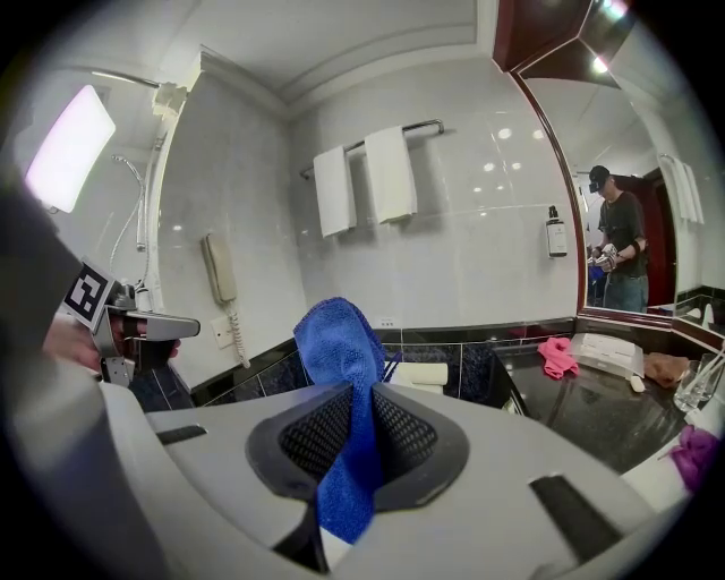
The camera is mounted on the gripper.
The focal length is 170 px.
range to the blue cloth near <341, 346> (inches): 4.3
the spot at <372, 180> depth value (inches): 20.6
farther from viewpoint the spot at <282, 331> vs the spot at <501, 197>: spot at <282, 331>
the spot at <448, 341> distance from viewpoint (inches): 23.2
the spot at <378, 233> distance to camera (inches): 24.7
